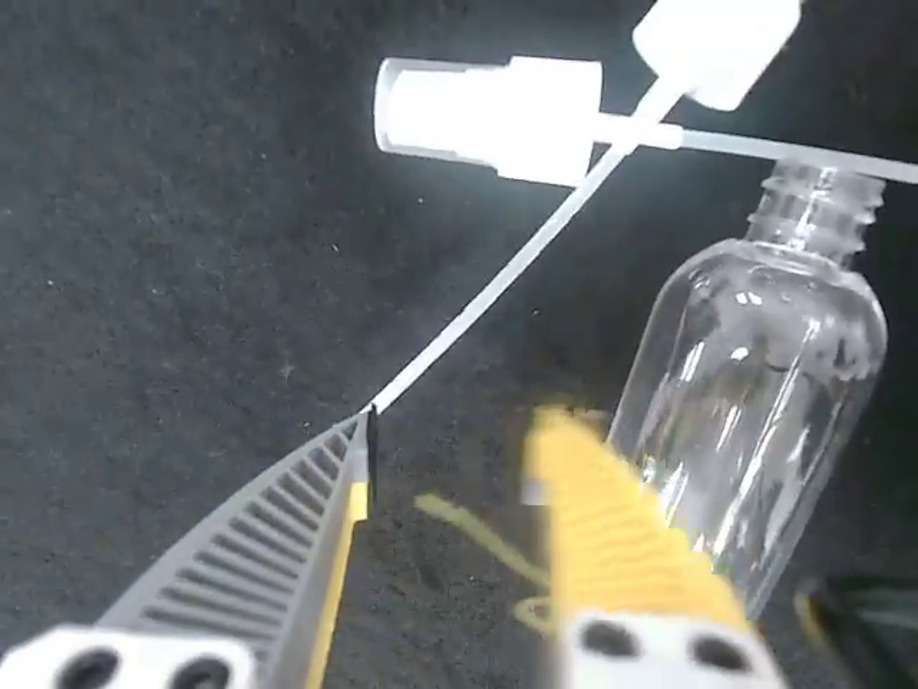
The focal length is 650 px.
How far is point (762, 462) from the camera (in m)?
0.12
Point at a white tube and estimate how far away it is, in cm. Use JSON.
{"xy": [661, 96], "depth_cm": 12.8}
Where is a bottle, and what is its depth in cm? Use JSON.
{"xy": [763, 348], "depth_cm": 11.3}
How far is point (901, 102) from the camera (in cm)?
13.0
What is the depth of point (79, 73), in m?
0.14
